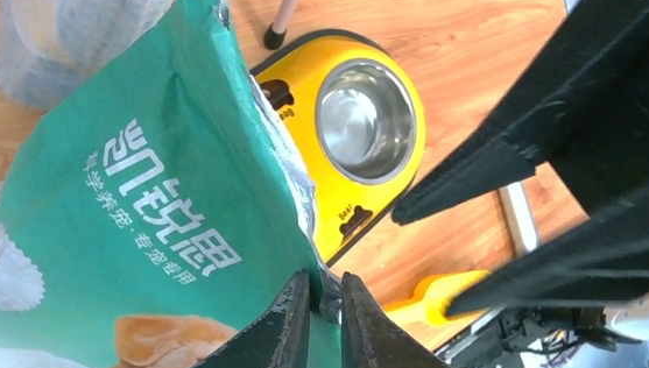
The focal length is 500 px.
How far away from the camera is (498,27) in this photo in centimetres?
72.3

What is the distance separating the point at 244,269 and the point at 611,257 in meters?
0.114

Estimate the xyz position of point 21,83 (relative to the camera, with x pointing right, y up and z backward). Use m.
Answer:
(-0.220, 0.073, -0.371)

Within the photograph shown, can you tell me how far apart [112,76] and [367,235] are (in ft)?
1.456

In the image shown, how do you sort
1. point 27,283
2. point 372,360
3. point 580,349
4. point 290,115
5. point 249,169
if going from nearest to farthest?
point 372,360 < point 249,169 < point 27,283 < point 290,115 < point 580,349

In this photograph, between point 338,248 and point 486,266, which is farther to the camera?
point 486,266

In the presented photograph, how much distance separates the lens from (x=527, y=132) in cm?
16.8

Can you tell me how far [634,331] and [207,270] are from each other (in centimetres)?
60.4

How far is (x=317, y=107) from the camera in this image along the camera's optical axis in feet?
1.665

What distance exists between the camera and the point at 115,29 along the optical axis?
0.970ft

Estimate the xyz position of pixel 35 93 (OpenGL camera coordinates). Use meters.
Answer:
(-0.217, 0.067, -0.384)

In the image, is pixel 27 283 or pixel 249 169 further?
pixel 27 283

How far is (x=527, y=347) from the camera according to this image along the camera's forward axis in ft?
2.210

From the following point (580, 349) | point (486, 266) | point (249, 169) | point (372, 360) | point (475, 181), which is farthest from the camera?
point (580, 349)

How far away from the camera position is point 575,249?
14.3 cm

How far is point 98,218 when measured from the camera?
0.591 feet

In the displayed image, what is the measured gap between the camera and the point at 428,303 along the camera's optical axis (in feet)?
1.879

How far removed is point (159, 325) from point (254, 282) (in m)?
0.057

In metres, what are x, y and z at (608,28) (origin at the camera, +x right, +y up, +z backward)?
(0.083, 0.045, -0.149)

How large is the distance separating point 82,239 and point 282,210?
0.087 metres

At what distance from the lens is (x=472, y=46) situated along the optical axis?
694 mm

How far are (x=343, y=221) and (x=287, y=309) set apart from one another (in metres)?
0.410
